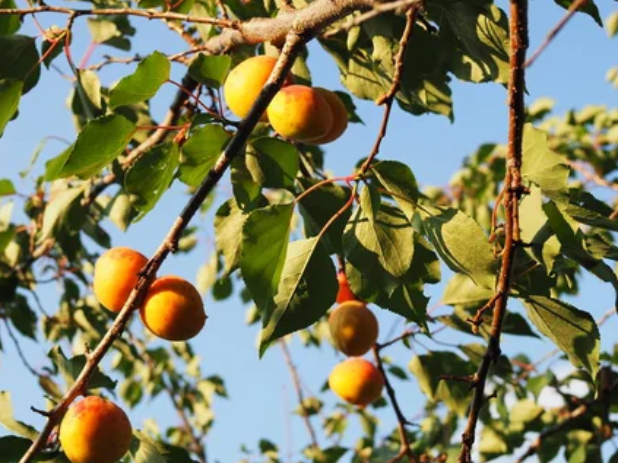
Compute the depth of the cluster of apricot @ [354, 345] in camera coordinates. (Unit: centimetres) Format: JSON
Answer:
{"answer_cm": 82.7}
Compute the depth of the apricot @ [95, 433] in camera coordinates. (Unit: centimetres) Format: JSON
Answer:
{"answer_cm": 68.6}
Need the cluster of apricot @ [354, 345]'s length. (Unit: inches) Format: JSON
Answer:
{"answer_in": 3.5}
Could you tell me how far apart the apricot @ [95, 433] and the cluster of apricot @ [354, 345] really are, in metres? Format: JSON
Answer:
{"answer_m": 0.209}
